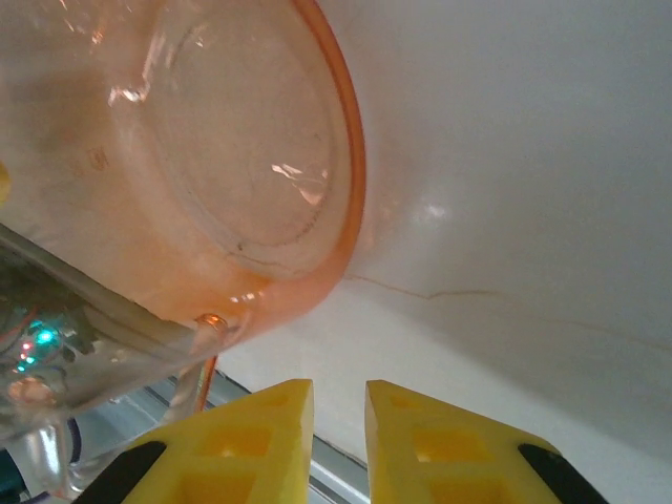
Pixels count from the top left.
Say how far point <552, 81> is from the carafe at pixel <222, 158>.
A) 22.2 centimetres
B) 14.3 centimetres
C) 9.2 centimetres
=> C)
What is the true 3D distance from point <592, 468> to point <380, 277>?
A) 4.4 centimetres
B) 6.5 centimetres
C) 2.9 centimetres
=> B)
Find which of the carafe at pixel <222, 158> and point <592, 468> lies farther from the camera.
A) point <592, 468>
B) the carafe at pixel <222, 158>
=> B)
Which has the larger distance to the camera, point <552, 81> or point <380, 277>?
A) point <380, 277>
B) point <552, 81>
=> A)
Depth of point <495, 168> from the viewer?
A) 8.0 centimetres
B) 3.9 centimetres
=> A)
